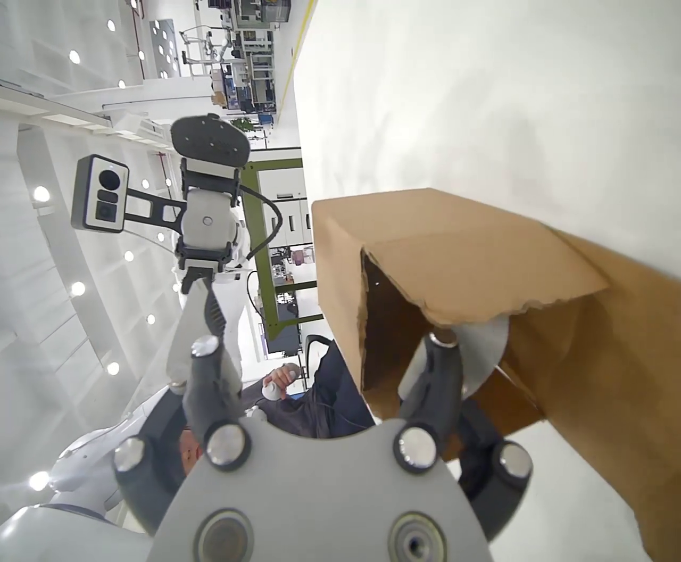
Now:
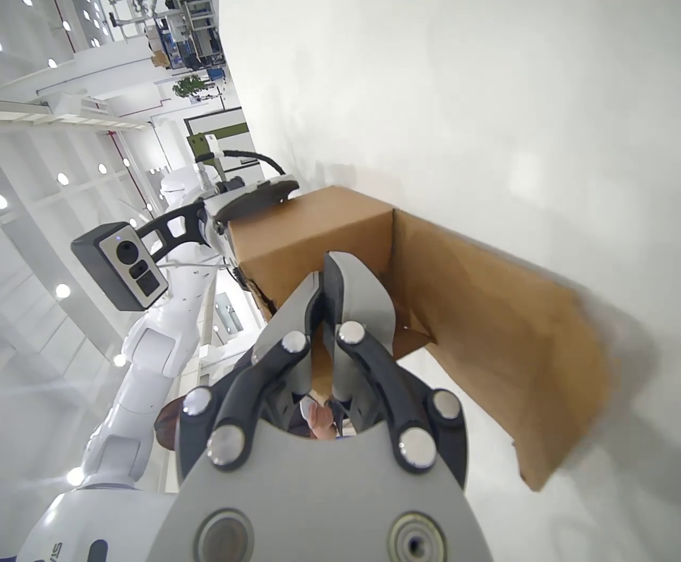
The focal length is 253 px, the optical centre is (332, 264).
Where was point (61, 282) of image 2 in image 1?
[79, 280]
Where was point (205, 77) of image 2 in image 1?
[255, 121]
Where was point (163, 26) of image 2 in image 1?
[227, 72]
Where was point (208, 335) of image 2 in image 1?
hidden
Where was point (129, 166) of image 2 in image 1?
[169, 186]
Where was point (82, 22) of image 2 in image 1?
[156, 54]
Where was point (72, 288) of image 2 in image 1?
[87, 288]
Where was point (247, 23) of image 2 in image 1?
[334, 56]
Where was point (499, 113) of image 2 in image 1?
out of view
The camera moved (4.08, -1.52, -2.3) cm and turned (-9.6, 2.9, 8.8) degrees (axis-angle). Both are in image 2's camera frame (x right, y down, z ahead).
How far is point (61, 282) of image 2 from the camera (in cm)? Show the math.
Same point in image 1: (79, 280)
Lens distortion: too large to triangulate
Estimated depth ≈ 377.8 cm
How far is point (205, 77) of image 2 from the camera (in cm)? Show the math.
Same point in image 1: (255, 121)
Lens distortion: small
Corrected for the turn = (255, 121) rotated by (9.6, -2.9, -8.8) degrees = (203, 72)
Shift in y = 72 − 77 = -5 px, too small to triangulate
Estimated depth ≈ 431.7 cm
